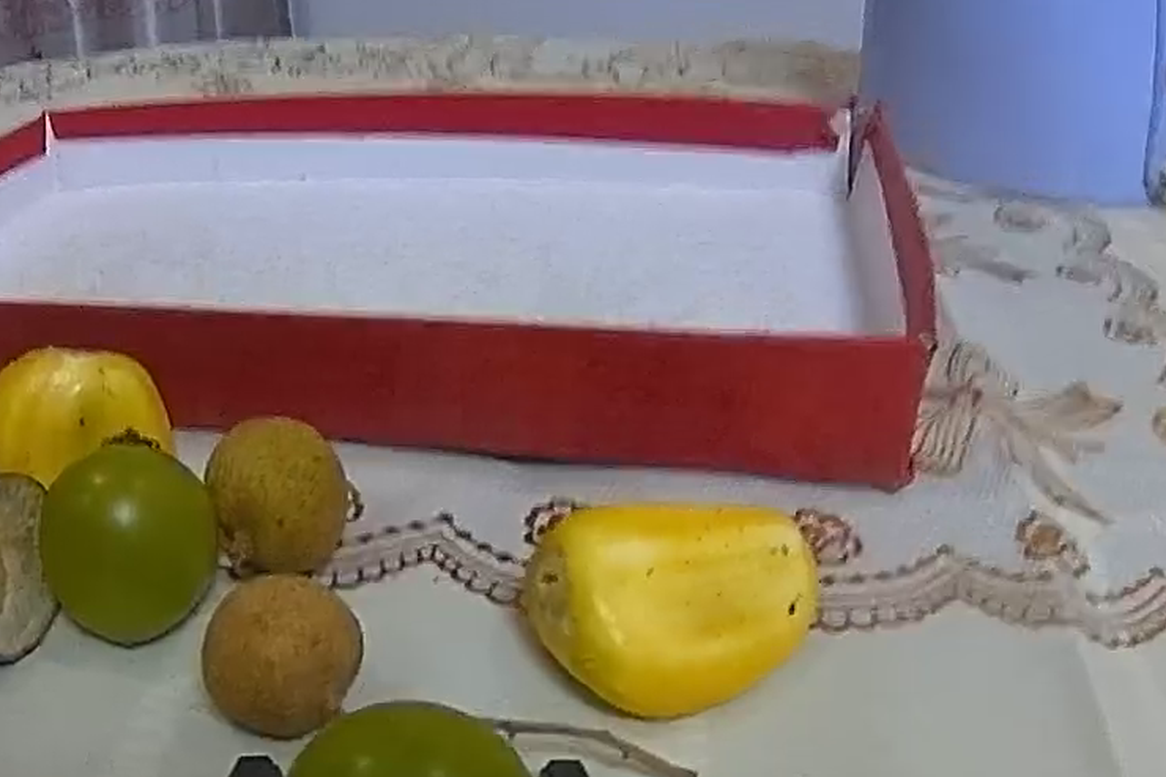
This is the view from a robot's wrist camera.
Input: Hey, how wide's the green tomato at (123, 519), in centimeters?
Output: 3 cm
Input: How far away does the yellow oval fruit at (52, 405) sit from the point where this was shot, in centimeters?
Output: 23 cm
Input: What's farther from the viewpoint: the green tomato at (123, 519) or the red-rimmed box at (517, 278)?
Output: the red-rimmed box
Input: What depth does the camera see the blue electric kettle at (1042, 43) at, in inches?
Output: 15 in
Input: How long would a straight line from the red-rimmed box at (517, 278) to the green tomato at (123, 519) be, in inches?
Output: 7 in
